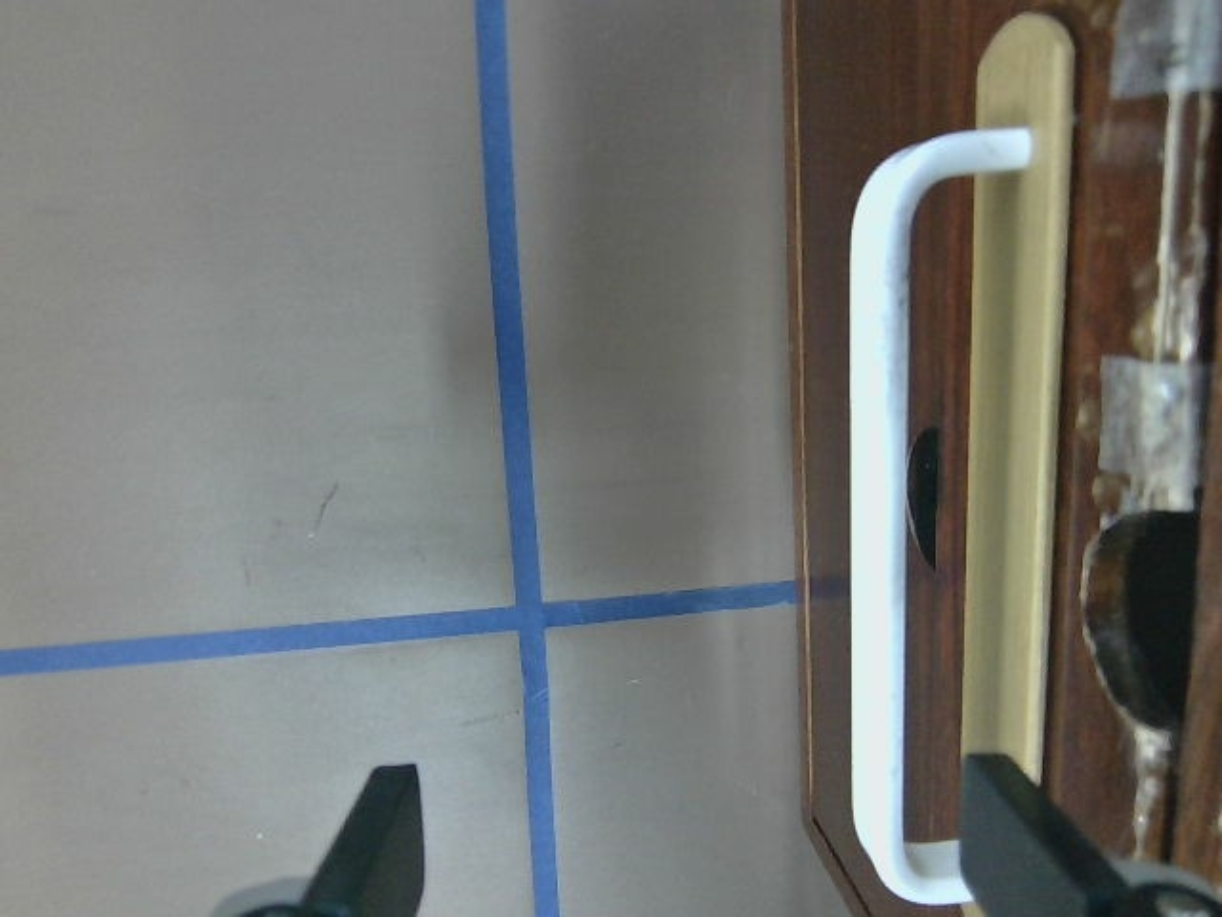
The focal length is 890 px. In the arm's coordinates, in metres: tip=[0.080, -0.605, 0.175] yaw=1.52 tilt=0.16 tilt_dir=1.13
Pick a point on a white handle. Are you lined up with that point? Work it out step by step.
White handle: at (923, 874)
Where the gripper would land: (580, 531)
Gap right in the image ≈ 0.060 m
Gap up in the image ≈ -0.043 m
Image right, in the arm's axes = (cos(yaw), sin(yaw)) = (cos(1.52), sin(1.52)) = (0.051, 0.999)
Image up, in the arm's axes = (-sin(yaw), cos(yaw)) = (-0.999, 0.051)
Move = gap right * image right + gap up * image up = 0.060 * (0.051, 0.999) + (-0.043) * (-0.999, 0.051) = (0.046, 0.058) m
New position = tip + move = (0.080, -0.605) + (0.046, 0.058) = (0.126, -0.547) m
Distance to move = sqrt(0.046^2 + 0.058^2) = 0.074 m
Lined up (within 0.02 m)? 0.074 >= 0.02, so no
